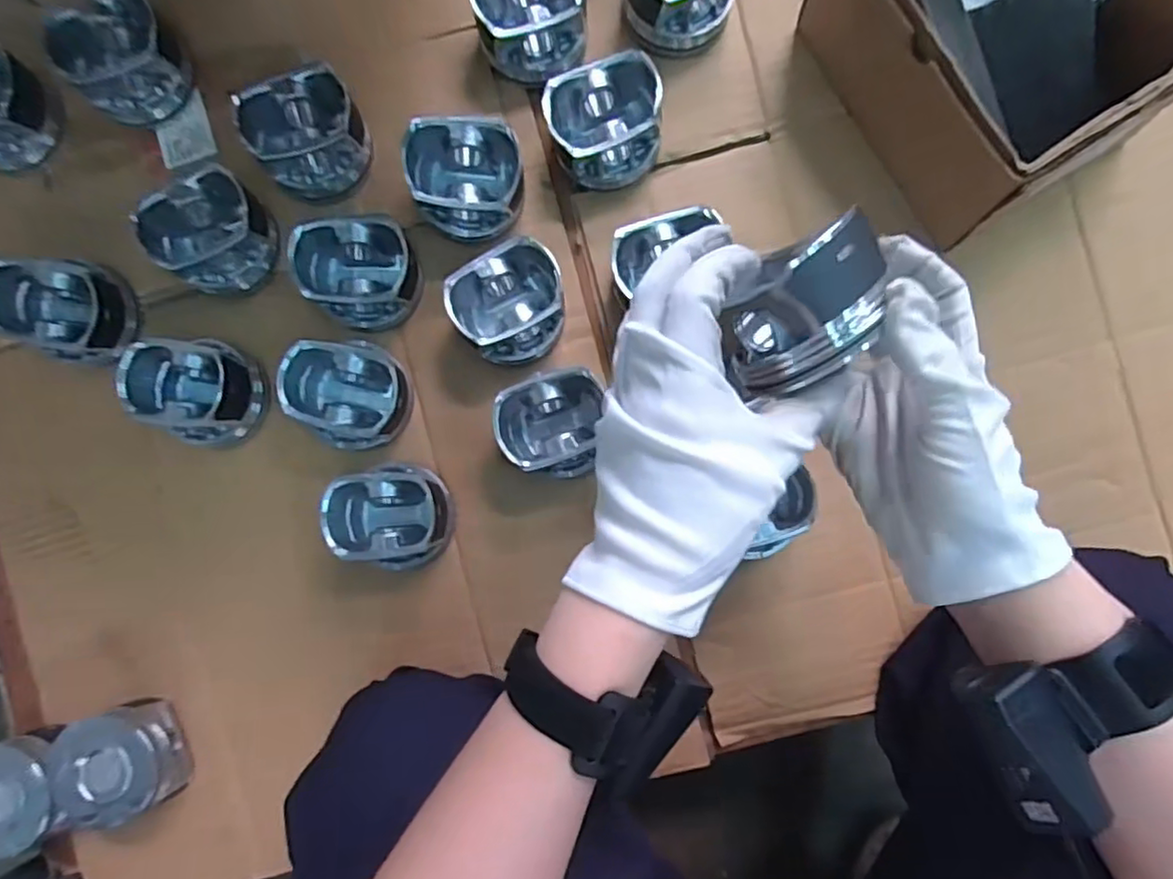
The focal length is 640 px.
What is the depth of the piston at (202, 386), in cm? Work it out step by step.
Edges: (115, 390), (269, 390)
Real span: about 10.9 cm
Span in pixels = 269 - 115 = 154 px
Depth = focal length * real span / span in pixels = 640 * 10.9 / 154 = 45.3 cm
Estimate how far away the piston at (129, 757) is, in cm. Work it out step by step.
Edges: (50, 789), (187, 740)
Real span: about 10.3 cm
Span in pixels = sqrt((187 - 50)^2 + (789 - 740)^2) = 145 px
Depth = focal length * real span / span in pixels = 640 * 10.3 / 145 = 45.5 cm
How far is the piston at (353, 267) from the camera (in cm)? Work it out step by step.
Edges: (291, 273), (420, 273)
Real span: about 8.9 cm
Span in pixels = 420 - 291 = 129 px
Depth = focal length * real span / span in pixels = 640 * 8.9 / 129 = 44.2 cm
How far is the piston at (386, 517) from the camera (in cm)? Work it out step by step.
Edges: (318, 517), (454, 517)
Real span: about 9.4 cm
Span in pixels = 454 - 318 = 136 px
Depth = focal length * real span / span in pixels = 640 * 9.4 / 136 = 44.2 cm
